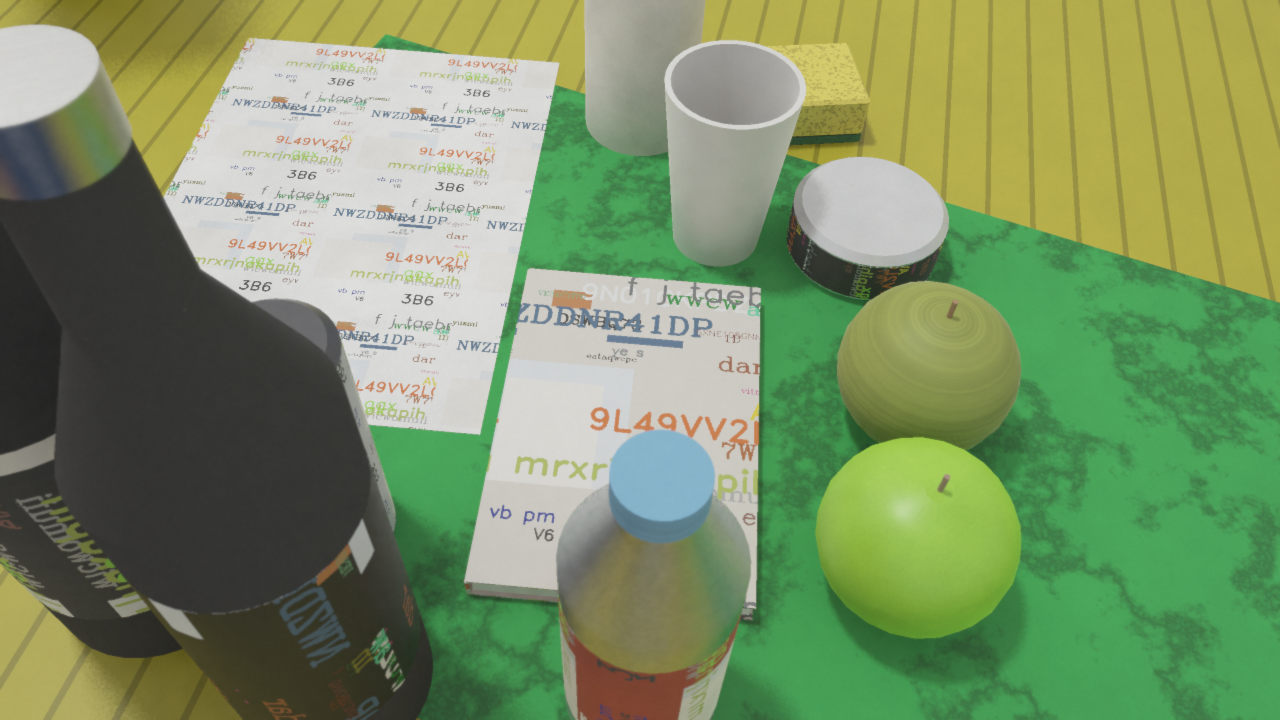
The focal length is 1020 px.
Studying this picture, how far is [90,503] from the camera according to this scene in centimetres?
25.1

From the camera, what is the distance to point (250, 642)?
0.299 meters

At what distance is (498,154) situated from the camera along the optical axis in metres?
0.622

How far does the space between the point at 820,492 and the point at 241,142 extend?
406 millimetres

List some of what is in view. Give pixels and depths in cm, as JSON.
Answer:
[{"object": "book", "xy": [603, 394], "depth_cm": 50.0}, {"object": "cup", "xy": [727, 156], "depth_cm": 49.7}]

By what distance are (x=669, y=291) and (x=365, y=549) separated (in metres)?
0.270

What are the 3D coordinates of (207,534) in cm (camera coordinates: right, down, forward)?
(-10.7, 4.3, 25.2)

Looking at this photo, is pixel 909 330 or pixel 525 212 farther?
pixel 525 212

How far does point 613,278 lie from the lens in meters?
0.546

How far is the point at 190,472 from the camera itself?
243 mm

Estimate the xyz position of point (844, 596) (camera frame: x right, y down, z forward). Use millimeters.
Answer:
(84, 97, 417)

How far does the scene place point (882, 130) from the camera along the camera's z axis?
0.649 metres

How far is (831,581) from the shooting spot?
421 mm

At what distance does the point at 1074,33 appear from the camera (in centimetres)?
72.0

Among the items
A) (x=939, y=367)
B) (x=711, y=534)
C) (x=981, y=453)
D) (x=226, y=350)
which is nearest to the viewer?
(x=226, y=350)

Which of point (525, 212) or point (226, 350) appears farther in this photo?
point (525, 212)

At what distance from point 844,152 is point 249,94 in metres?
0.378

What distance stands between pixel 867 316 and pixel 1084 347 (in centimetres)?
15.3
